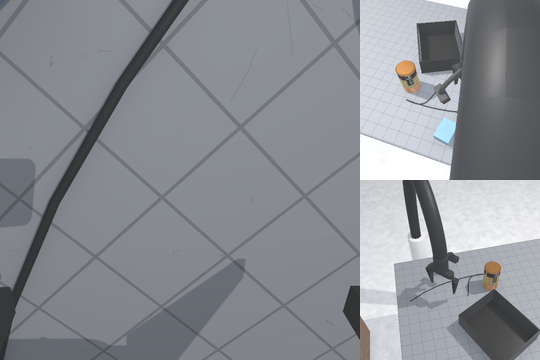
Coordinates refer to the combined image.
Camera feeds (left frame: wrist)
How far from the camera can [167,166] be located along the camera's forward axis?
0.460 ft

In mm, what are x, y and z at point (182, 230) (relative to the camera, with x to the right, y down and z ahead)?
(1, 22, 153)

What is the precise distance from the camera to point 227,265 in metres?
0.163

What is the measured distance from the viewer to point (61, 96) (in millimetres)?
126

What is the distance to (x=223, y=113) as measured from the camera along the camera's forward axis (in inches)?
5.26

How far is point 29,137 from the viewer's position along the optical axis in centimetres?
13.1

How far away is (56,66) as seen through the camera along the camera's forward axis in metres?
0.121

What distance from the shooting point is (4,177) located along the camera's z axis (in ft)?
0.447

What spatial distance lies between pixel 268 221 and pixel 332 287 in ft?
0.165

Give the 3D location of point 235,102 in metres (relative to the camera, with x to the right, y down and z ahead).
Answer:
(0.020, -0.029, 0.132)

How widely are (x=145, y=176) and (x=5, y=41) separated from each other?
70mm

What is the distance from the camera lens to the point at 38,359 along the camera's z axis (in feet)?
0.587

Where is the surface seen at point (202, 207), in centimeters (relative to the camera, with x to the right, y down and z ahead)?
(0.9, 1.1, 14.9)

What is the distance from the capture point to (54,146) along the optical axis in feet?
0.436
